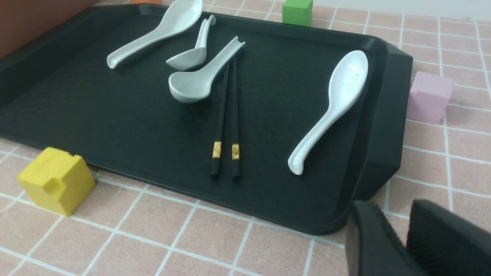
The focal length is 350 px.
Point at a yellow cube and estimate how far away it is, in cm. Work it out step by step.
Location: (57, 183)
Edge pixels: (35, 204), (81, 157)
Span in pixels = sqrt((81 - 35)^2 + (204 - 157)^2) = 66 px
True span: about 5.4 cm
Depth = focal length * true span / span in pixels = 350 * 5.4 / 66 = 28.6 cm
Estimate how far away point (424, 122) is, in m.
0.338
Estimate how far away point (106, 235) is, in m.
0.264
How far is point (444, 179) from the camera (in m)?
0.288
